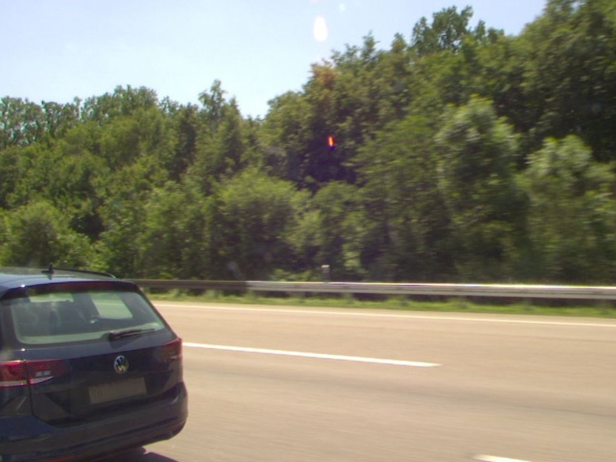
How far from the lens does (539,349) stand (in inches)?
440

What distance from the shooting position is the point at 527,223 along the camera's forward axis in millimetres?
24420

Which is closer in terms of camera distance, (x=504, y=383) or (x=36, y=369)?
(x=36, y=369)

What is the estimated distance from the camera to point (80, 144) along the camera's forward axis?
67.7 m

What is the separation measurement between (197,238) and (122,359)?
30268 millimetres

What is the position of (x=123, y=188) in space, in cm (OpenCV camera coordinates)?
(-1355, -300, 4992)

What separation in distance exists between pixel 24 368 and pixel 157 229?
3142 centimetres

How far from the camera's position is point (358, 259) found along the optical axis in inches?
1062

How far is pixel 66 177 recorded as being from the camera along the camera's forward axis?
57.0m

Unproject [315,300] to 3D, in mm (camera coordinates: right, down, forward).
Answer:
(263, 2346, 23503)

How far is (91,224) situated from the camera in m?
53.7

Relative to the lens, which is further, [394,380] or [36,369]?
[394,380]

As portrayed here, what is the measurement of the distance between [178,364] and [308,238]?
25.7m

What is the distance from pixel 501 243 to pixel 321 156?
15.9 m

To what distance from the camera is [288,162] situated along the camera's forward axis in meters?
38.6

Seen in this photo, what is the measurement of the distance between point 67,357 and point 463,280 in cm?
2174

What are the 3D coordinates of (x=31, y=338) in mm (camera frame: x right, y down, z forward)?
(-1577, 591, 3862)

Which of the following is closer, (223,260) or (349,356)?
(349,356)

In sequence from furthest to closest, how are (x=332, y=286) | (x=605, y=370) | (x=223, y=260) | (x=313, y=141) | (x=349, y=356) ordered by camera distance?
(x=313, y=141) > (x=223, y=260) > (x=332, y=286) > (x=349, y=356) > (x=605, y=370)

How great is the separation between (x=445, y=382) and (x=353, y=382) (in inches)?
44.8

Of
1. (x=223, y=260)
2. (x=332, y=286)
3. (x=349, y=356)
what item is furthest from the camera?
(x=223, y=260)

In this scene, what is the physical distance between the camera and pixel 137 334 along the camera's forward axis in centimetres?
332

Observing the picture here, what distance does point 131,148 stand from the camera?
62.3 metres
